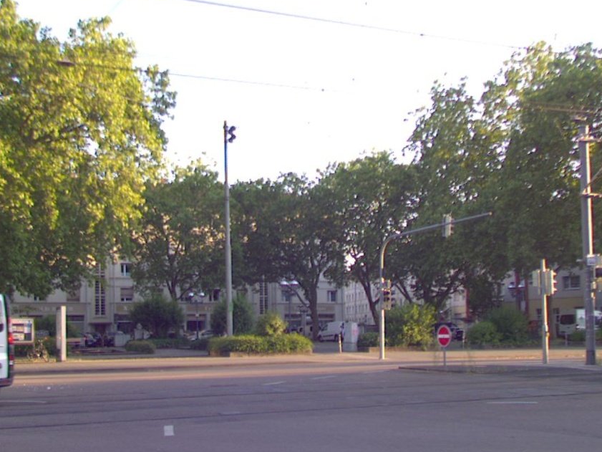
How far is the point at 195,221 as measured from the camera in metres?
61.5

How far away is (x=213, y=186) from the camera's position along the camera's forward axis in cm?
6643

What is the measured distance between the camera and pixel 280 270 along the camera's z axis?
257 feet

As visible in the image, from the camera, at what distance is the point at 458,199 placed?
61387mm

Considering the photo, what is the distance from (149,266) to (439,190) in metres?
30.8

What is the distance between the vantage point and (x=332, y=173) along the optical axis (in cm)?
7482

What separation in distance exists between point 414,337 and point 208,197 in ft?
88.5

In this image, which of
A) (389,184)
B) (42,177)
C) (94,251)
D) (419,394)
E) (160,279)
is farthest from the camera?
(389,184)

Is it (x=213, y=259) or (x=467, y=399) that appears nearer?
(x=467, y=399)

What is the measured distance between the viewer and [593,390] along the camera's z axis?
46.4ft

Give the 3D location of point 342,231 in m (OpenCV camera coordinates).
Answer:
(4.29, 0.63, 76.45)

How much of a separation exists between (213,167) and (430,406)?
59.5m

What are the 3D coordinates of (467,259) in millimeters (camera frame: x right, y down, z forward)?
(12855, 2620, 56941)

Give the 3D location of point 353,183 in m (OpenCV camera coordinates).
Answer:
(4.82, -3.75, 68.26)

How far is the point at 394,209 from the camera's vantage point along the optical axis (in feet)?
220

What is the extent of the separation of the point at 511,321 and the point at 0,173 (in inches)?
1164

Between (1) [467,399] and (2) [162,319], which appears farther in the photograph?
(2) [162,319]

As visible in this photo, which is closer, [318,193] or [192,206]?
[192,206]

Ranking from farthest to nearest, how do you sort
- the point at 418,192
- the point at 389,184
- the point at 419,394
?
the point at 418,192
the point at 389,184
the point at 419,394

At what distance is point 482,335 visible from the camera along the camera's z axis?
4259cm

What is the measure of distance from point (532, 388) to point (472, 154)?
49991mm

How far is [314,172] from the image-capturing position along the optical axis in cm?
7864

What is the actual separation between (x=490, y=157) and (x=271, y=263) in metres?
25.9
